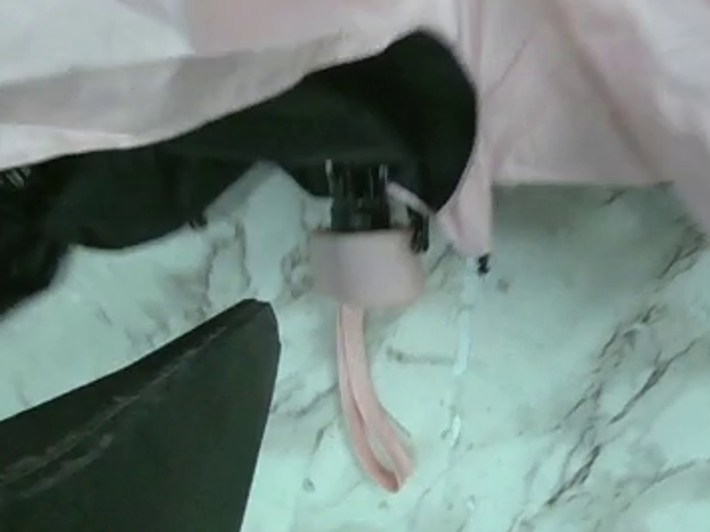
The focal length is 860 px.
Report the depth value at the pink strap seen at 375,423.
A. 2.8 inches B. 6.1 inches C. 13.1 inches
C
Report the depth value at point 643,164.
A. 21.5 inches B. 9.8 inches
B
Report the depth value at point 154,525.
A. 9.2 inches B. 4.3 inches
B
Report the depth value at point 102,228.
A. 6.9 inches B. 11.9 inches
B
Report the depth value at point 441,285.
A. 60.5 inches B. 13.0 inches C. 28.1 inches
B
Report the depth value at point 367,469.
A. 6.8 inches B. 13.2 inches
B
